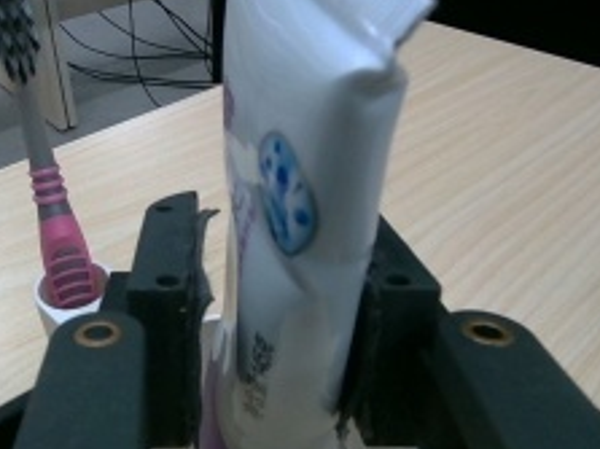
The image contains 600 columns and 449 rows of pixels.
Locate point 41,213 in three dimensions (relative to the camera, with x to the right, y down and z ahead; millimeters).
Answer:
(-68, -3, 146)

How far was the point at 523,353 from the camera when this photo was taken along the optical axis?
0.076 metres

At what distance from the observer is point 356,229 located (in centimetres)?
6.2

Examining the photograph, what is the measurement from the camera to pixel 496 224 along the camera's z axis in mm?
350

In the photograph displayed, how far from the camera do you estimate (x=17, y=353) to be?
252mm

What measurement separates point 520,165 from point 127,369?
377 millimetres

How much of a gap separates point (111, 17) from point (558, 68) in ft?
6.240

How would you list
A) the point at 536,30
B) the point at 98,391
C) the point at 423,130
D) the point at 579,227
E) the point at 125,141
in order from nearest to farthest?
1. the point at 98,391
2. the point at 579,227
3. the point at 125,141
4. the point at 423,130
5. the point at 536,30

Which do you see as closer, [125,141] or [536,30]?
[125,141]

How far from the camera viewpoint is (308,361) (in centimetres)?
7.2

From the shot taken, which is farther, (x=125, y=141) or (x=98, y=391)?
(x=125, y=141)

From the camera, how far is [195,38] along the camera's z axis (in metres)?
2.079

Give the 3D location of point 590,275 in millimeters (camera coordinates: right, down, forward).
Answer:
(144, 25, 321)

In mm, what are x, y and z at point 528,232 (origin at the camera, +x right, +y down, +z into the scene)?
(124, 4, 346)

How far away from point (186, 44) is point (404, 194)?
189.4 centimetres

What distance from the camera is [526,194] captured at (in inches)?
14.81

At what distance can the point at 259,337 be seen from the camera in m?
0.072

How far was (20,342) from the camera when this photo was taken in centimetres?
25.6

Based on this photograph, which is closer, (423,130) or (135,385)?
(135,385)

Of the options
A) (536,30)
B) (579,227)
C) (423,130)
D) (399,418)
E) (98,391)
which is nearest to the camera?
(98,391)

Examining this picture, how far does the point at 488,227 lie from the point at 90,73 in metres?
1.875

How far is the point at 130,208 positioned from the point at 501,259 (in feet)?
0.684

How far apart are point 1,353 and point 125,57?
1967 mm
